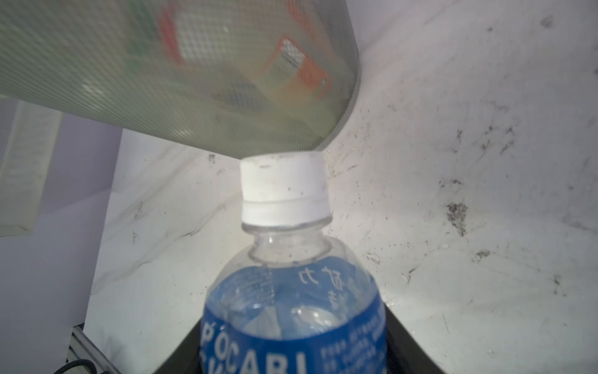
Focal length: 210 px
**Question:** which one is more distant the point at (180, 55) or the point at (83, 20)
**Answer:** the point at (180, 55)

**Question:** What distance separates the point at (293, 16) from the point at (83, 20)? Give it in centimeters.
**Answer:** 10.0 cm

**Question:** How far does the point at (429, 16) lie from the point of view of this shot? Give it in centimeters.
**Answer:** 22.8 cm

**Question:** Work out how far the point at (519, 216) is from the camera's viewpoint. Give it in centimeters.
**Answer:** 16.8 cm

